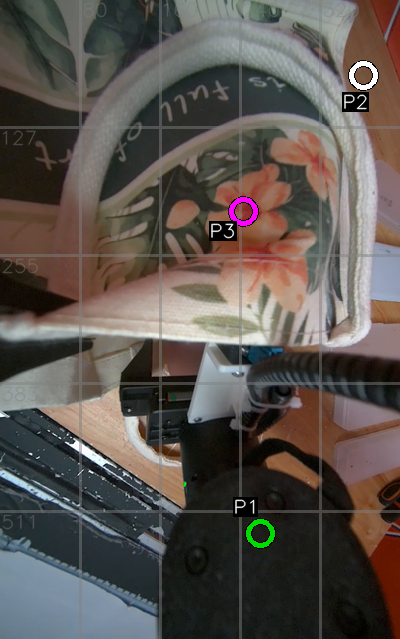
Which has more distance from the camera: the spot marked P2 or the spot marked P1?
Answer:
The spot marked P2.
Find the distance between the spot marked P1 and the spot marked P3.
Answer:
13.0cm.
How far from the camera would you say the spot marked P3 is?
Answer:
10.4cm.
